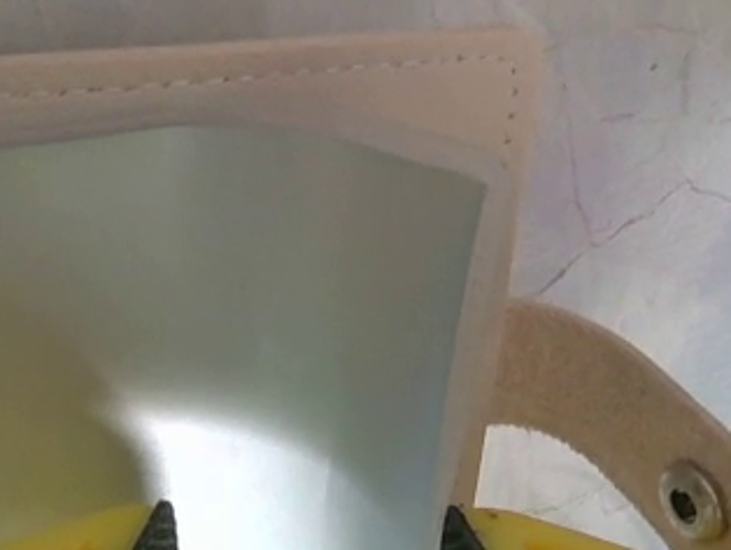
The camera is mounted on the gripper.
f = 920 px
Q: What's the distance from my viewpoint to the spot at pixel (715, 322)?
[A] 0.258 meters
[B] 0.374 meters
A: A
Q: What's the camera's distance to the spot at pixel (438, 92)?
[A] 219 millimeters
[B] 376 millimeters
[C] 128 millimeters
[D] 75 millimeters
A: C
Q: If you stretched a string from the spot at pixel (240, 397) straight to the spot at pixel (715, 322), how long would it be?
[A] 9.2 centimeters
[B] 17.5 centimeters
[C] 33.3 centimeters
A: B
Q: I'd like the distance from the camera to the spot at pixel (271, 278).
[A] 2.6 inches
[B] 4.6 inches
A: B
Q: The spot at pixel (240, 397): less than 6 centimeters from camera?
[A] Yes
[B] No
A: B
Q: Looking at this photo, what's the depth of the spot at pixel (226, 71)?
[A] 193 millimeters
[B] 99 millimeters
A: B
